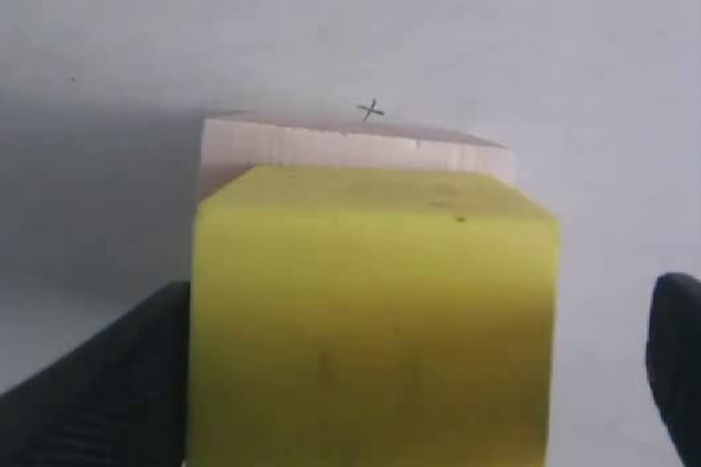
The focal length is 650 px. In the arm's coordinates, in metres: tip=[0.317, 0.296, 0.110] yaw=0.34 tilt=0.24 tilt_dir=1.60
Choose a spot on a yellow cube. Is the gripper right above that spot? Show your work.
Yellow cube: at (373, 305)
Spot straight below the gripper: (430, 328)
Gap right in the picture ≈ -0.011 m
Gap up in the picture ≈ 0.010 m
Picture right, in the arm's axes = (cos(yaw), sin(yaw)) = (cos(0.34), sin(0.34)) = (0.943, 0.333)
Picture up, in the arm's axes = (-sin(yaw), cos(yaw)) = (-0.333, 0.943)
Move = gap right * picture right + gap up * picture up = -0.011 * (0.943, 0.333) + 0.010 * (-0.333, 0.943) = (-0.014, 0.006) m
Goal = tip + move = (0.317, 0.296) + (-0.014, 0.006) = (0.303, 0.302) m
Distance to move = sqrt((-0.014)^2 + 0.006^2) = 0.015 m
Lined up (within 0.02 m)? 0.015 < 0.02, so yes
